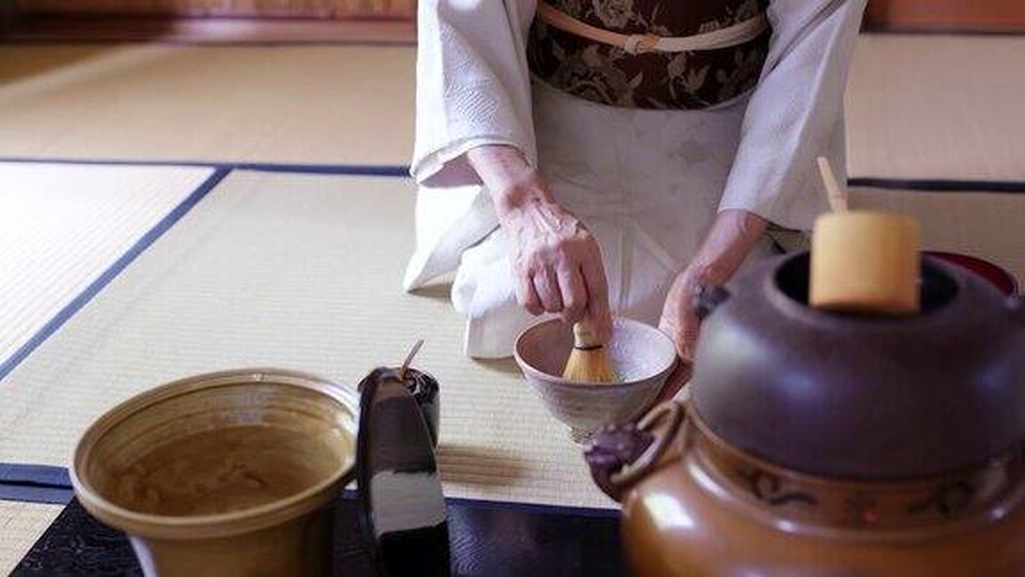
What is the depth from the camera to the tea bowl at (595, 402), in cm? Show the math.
Opposite edges: (515, 359), (677, 359)
Physical size parallel to the image plane ≈ 20.0 cm
Size in the image = 677 − 515 = 162 px
Focal length ≈ 1210 px
Distance from the camera = focal length × physical size ÷ size in the image = 1210 × 20.0 ÷ 162 = 149.4 cm
